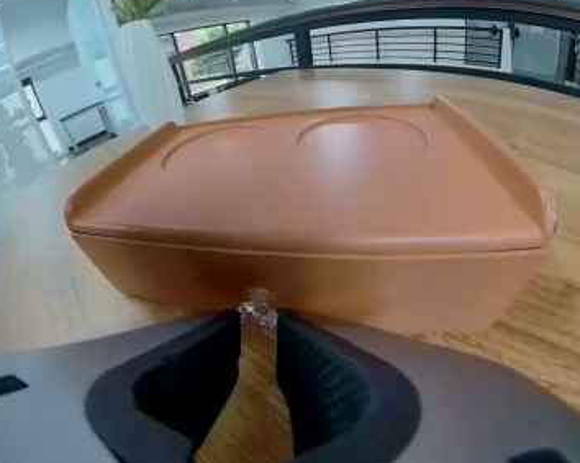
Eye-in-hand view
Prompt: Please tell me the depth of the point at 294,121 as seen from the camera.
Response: 17.6 cm

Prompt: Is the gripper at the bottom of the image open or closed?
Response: Slightly open

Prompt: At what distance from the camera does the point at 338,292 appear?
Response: 12.2 cm

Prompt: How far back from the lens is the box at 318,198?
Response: 11.9 cm

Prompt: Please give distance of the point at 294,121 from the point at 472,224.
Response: 13.8 cm

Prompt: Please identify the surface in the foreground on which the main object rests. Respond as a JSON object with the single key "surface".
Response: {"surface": "wooden tabletop"}

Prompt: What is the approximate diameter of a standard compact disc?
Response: A standard compact disc is approximately 12 centimetres in diameter.

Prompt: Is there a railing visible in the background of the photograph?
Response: Yes, there is.

